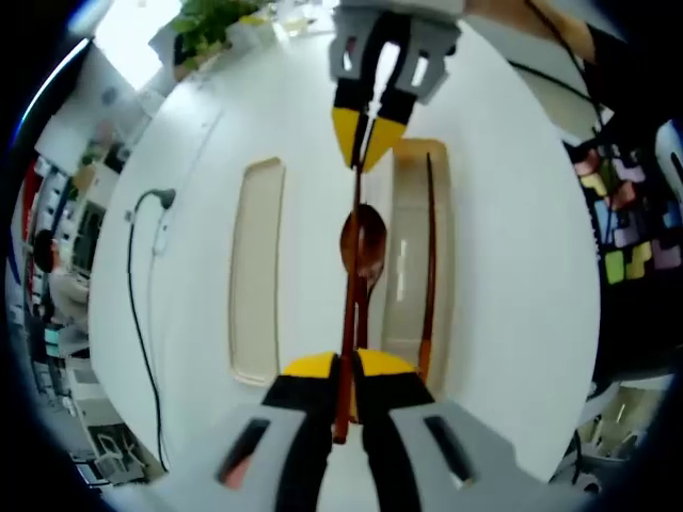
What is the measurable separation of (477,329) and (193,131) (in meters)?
0.557

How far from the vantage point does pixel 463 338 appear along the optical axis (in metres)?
0.151

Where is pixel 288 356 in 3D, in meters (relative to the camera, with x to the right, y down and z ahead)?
(-0.052, 0.091, 0.177)

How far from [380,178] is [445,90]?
7.26 inches

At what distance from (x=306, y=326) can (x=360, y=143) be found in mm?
152

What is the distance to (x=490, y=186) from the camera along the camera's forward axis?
0.177m

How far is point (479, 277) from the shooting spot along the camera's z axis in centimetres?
16.0

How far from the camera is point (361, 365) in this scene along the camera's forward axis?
85mm

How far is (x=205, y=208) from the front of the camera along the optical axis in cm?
24.8

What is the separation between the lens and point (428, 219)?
0.180 meters

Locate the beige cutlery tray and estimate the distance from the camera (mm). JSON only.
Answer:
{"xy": [408, 268], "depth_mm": 173}

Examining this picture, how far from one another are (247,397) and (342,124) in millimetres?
255

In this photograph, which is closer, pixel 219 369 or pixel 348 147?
pixel 348 147

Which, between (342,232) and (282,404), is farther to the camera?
(342,232)

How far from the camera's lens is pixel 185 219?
0.255 m

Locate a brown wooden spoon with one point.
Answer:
(362, 249)

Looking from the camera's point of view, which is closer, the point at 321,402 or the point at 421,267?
the point at 321,402

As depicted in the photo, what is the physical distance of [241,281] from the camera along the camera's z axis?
205mm

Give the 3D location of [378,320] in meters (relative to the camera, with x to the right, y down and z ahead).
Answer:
(0.024, 0.052, 0.168)
